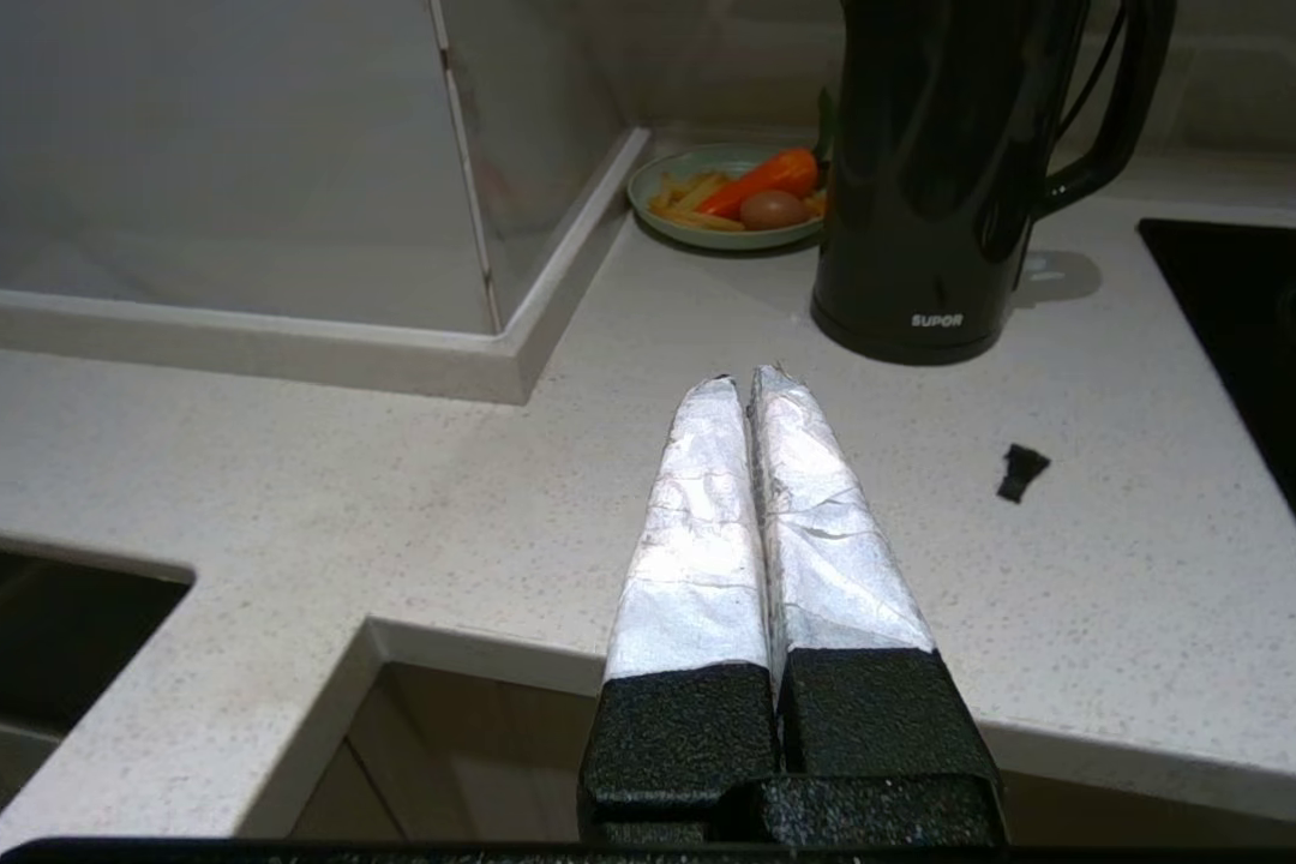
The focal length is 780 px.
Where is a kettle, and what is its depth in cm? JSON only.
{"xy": [937, 180], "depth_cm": 46.2}
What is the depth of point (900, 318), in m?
0.52
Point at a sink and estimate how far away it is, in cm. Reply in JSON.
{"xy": [0, 624], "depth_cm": 47.7}
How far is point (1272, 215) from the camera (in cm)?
69.4
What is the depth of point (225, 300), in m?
0.52
